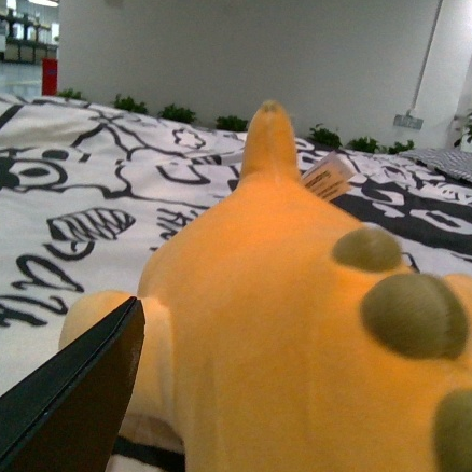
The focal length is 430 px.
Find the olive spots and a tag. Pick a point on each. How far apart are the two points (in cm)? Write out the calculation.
Olive spots: at (416, 316), depth ≈ 8.3 cm
Tag: at (327, 175), depth ≈ 25.8 cm
Gap across the image ≈ 4.5 cm
Depth gap = 25.8 - 8.3 = 17.5 cm
Straight-line distance = sqrt(gap across the image^2 + depth gap^2) = sqrt(4.5^2 + 17.5^2) = 18.1 cm
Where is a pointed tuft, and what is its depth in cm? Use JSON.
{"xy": [271, 139], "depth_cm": 23.8}
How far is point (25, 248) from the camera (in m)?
0.33
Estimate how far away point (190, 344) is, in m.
0.13
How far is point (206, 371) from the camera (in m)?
0.12
